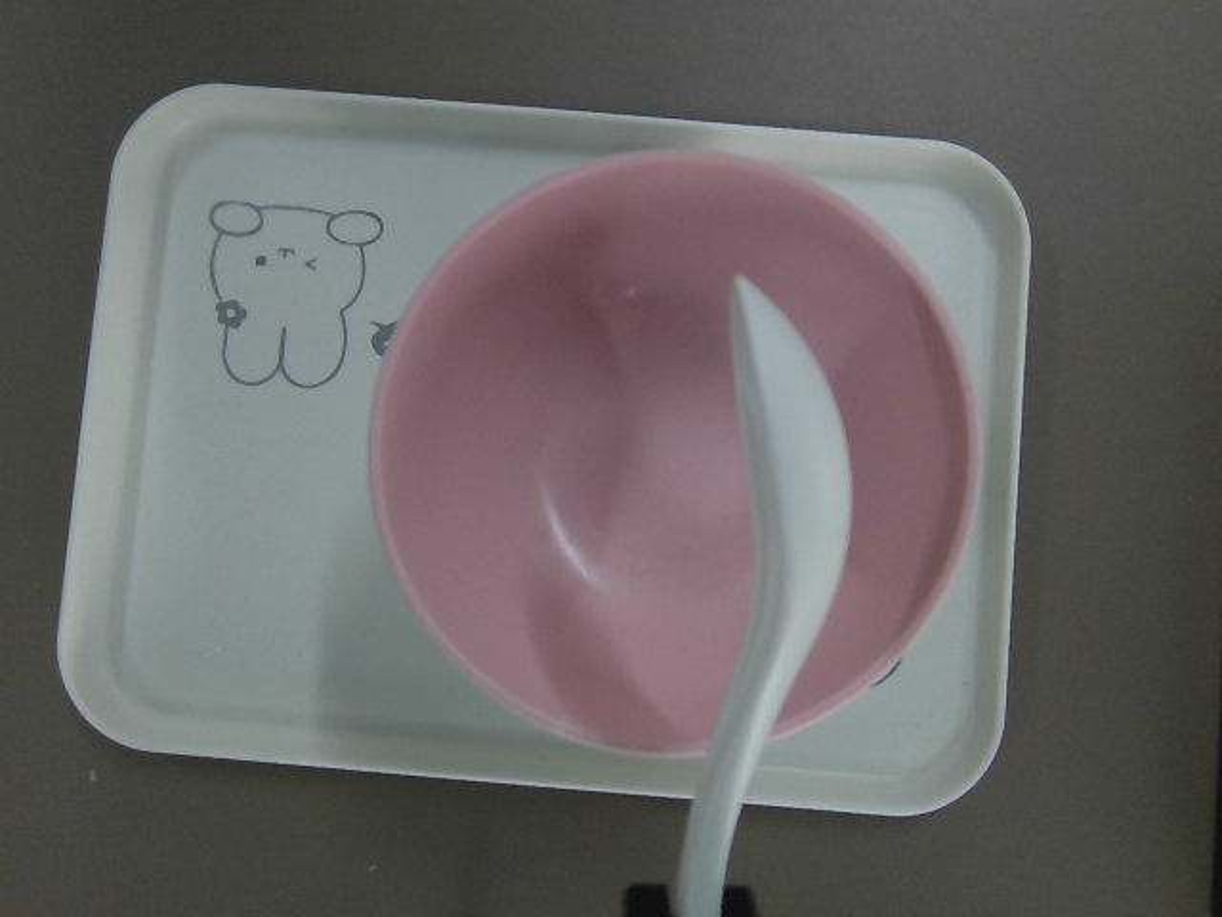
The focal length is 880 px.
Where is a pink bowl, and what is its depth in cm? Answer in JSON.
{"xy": [558, 469], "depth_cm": 26.6}
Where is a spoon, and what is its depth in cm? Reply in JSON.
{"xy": [795, 438], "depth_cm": 23.0}
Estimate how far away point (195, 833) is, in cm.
28.7
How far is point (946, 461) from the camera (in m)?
0.220
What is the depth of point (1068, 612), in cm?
29.6
